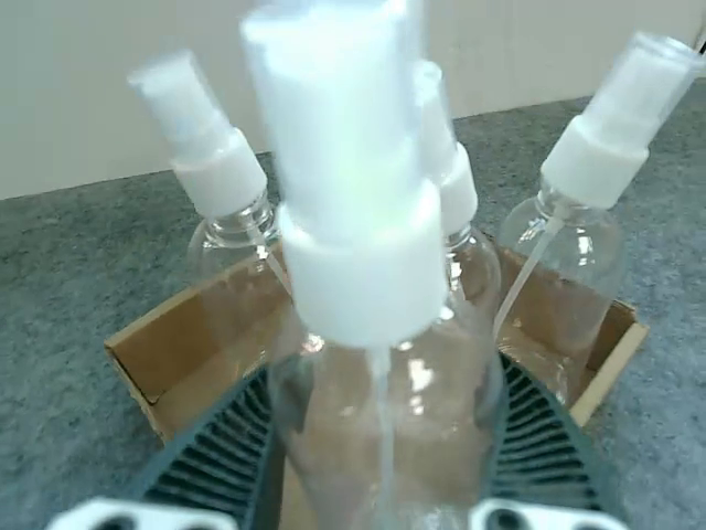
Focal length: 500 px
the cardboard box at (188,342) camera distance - 0.22 meters
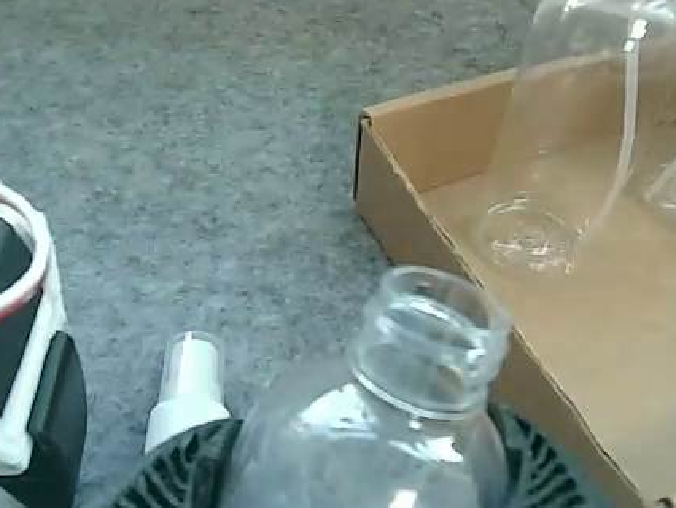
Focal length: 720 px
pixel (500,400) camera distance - 0.20 meters
